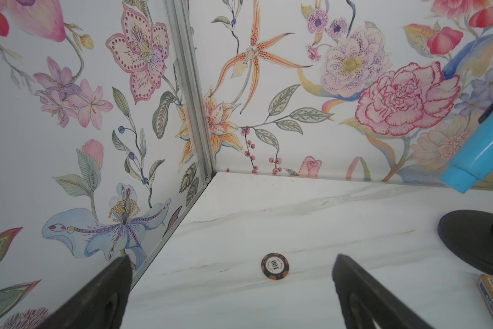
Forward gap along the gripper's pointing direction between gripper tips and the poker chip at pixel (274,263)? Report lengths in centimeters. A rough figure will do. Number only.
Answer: 15
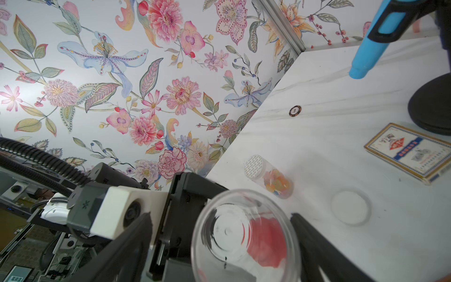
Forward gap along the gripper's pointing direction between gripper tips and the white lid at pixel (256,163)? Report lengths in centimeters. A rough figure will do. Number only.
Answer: 23
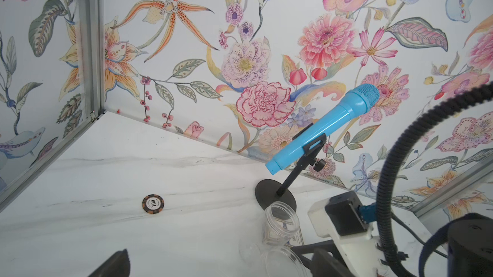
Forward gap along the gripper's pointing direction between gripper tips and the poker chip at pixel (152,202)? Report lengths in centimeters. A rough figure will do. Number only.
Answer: 23
